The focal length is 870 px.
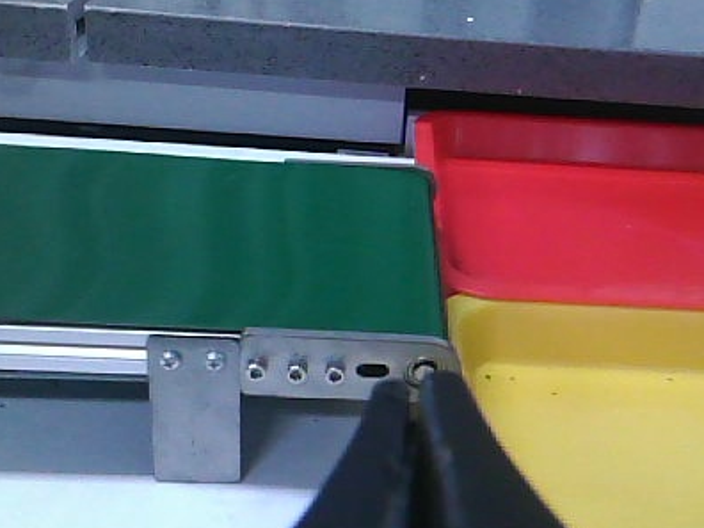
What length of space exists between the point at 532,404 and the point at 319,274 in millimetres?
118

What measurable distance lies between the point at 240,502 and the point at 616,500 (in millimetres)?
148

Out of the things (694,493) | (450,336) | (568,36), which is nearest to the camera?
(450,336)

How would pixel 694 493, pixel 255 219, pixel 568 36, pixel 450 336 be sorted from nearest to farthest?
pixel 450 336 → pixel 694 493 → pixel 255 219 → pixel 568 36

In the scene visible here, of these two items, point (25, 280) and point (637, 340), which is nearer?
point (25, 280)

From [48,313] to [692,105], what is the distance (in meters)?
0.459

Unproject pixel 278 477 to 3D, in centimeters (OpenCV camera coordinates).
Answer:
(-2.9, 8.5, 36.1)

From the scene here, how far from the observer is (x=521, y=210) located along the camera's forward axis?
1.873ft

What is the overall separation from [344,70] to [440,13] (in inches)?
3.74

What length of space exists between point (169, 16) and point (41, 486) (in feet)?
1.120

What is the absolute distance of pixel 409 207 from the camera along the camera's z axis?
1.368ft

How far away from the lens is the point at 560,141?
62.5 centimetres

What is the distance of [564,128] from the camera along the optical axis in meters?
0.621

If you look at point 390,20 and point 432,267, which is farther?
point 390,20

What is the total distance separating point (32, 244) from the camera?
14.71 inches

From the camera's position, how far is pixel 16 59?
60.7cm

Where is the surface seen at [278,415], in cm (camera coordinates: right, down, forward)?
(-3.2, 6.6, 39.2)

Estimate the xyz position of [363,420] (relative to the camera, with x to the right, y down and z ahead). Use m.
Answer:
(0.001, 0.017, 0.100)

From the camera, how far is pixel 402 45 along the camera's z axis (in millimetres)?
588

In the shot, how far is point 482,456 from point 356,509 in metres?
0.016

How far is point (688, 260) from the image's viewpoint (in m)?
0.522

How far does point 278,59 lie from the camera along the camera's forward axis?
60.0 cm

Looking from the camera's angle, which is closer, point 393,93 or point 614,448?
point 614,448
